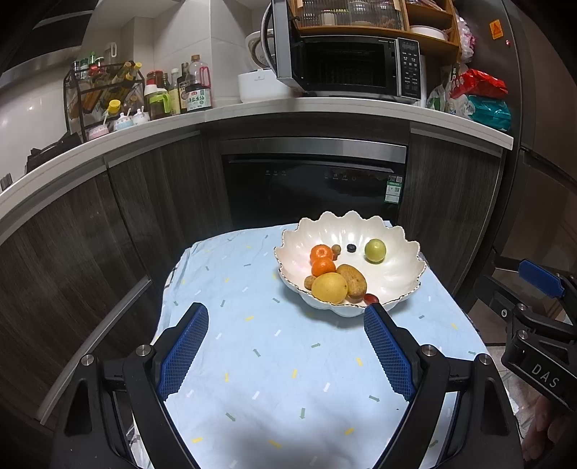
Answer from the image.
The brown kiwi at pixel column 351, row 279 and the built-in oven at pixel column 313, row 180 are 381 mm apart.
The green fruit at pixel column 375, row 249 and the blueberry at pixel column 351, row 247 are 63 mm apart.
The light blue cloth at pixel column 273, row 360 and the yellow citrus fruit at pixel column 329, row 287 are 141 mm apart.
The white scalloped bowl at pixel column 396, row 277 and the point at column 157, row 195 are 621 mm apart.
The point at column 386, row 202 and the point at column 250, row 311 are 494 mm apart.
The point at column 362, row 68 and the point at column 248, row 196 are 657 mm apart.
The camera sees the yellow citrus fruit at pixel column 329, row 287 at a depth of 335 mm.
